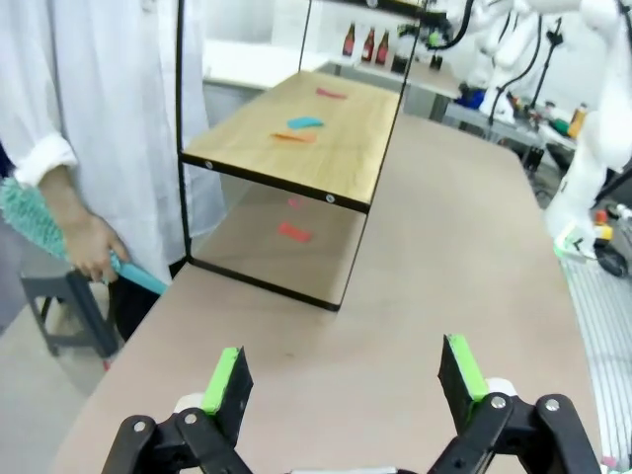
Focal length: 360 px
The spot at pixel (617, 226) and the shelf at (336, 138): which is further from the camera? the spot at pixel (617, 226)
